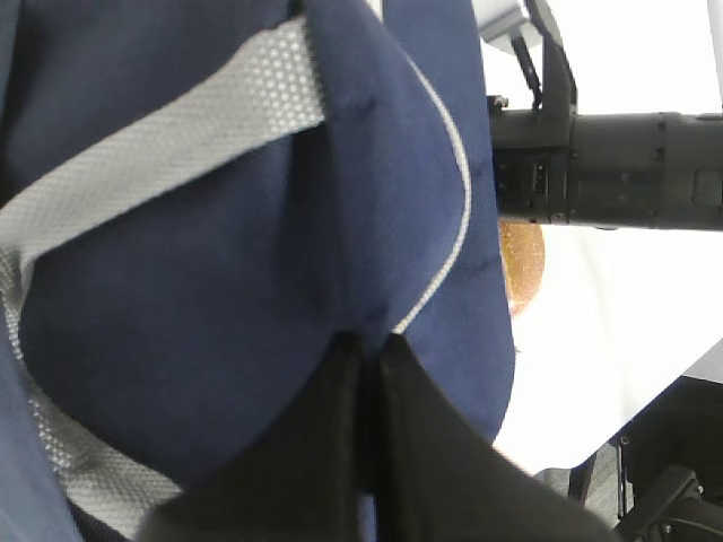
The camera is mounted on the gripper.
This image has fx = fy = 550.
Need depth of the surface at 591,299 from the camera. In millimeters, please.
Depth: 554 millimeters.
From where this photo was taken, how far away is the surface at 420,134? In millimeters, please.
Looks like 115 millimeters.
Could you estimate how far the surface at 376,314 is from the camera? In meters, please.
Looks like 0.113 meters.
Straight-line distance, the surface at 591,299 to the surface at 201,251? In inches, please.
roughly 20.1 inches
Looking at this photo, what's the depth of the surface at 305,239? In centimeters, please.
The depth is 11.9 centimeters.
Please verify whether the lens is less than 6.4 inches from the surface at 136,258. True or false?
True
